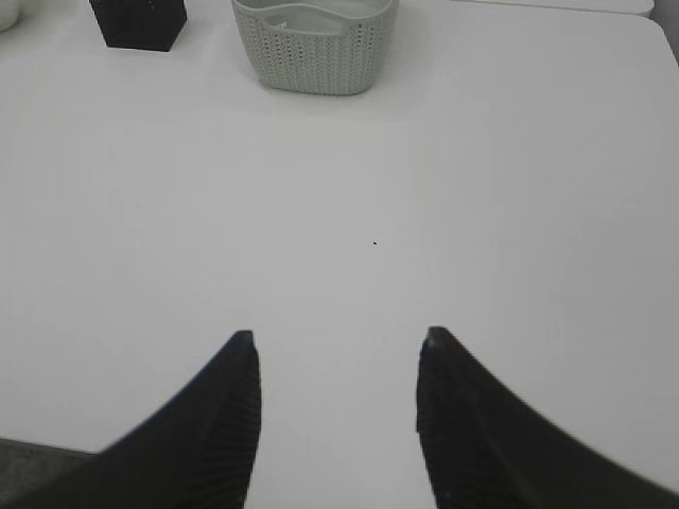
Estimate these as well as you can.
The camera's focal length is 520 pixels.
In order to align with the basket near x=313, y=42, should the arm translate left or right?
Left for the basket near x=313, y=42.

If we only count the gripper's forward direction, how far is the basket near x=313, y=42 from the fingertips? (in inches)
15.6 inches.

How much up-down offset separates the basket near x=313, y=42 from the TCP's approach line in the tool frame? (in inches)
Nudge it 1.4 inches up.

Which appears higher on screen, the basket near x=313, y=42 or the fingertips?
In the shot, the basket near x=313, y=42 appears higher than the fingertips.

